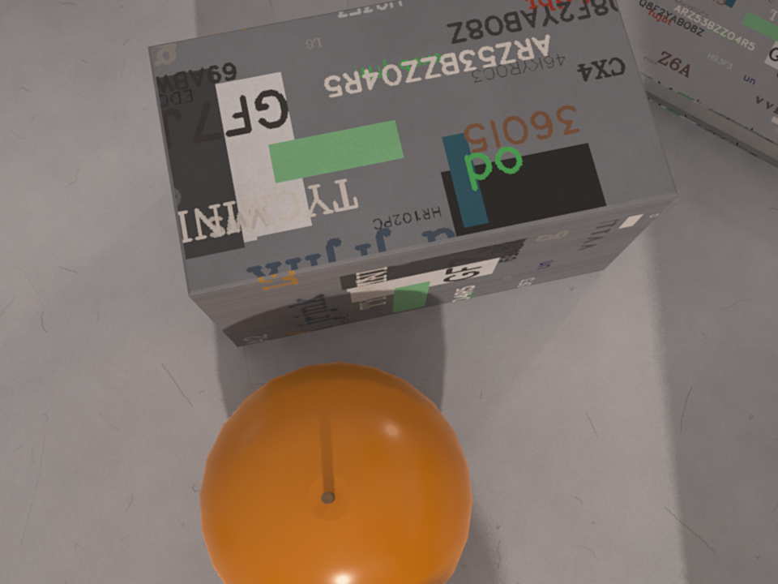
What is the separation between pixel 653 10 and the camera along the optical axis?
275mm

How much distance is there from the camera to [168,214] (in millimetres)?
269

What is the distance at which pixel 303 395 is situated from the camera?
200mm

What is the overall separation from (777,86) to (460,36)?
0.124 meters

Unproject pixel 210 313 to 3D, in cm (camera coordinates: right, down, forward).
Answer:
(-4.6, 0.6, 21.2)

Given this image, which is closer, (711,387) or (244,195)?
(244,195)

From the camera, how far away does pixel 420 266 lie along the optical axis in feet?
0.694

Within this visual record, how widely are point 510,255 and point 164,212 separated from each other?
0.118 meters

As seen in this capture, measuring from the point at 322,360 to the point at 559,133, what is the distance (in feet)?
0.340

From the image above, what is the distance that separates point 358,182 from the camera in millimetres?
198

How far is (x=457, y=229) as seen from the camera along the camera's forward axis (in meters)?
0.196

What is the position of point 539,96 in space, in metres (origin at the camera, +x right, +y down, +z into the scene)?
(0.037, -0.048, 0.204)

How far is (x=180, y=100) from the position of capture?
20.3cm

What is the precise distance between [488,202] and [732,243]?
114mm

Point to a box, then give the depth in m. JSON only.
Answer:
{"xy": [403, 157], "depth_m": 0.200}

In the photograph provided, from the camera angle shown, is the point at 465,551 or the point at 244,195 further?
the point at 465,551

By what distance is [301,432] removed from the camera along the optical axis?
0.629 ft

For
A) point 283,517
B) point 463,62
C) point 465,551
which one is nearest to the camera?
point 283,517
